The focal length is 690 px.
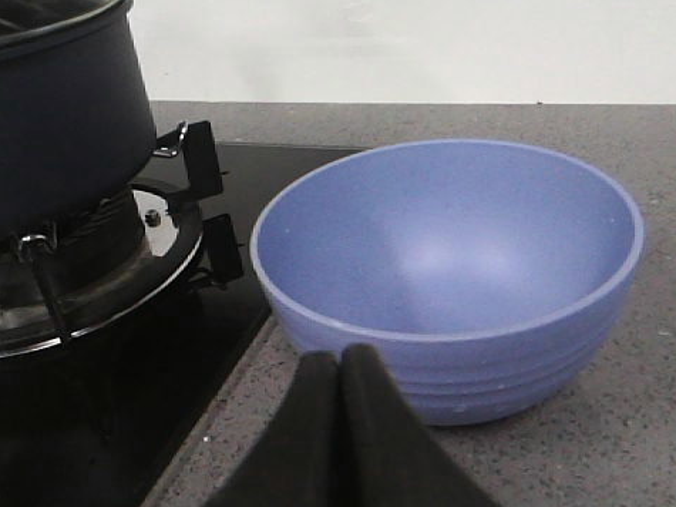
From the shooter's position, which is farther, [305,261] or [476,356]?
[305,261]

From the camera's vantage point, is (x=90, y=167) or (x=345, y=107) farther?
(x=345, y=107)

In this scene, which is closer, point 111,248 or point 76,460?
point 76,460

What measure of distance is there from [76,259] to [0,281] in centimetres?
3.6

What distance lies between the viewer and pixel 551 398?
11.22 inches

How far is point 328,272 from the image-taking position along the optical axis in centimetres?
33.0

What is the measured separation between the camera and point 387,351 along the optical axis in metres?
0.220

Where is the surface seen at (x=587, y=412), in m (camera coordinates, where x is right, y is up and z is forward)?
(0.097, -0.061, 0.276)

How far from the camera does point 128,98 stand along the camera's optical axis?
0.346 metres

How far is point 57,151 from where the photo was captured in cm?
31.3

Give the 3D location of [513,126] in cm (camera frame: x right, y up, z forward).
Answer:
(13.0, 9.4, 51.0)

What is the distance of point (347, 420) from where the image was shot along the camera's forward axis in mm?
92

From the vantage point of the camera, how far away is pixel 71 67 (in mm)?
305

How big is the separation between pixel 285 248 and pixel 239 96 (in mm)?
356

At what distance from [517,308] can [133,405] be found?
6.84 inches

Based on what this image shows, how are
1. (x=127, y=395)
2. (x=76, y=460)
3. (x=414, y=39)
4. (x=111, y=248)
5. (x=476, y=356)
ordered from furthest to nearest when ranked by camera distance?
(x=414, y=39) > (x=111, y=248) > (x=127, y=395) > (x=76, y=460) > (x=476, y=356)

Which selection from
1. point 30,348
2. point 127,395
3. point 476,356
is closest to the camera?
point 476,356

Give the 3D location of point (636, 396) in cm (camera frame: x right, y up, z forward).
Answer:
(11.8, -5.6, 27.9)

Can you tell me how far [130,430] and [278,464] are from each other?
23.7cm

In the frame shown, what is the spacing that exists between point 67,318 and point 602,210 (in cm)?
25.5

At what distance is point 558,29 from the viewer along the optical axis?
1.654 ft

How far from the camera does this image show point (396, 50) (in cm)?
55.5
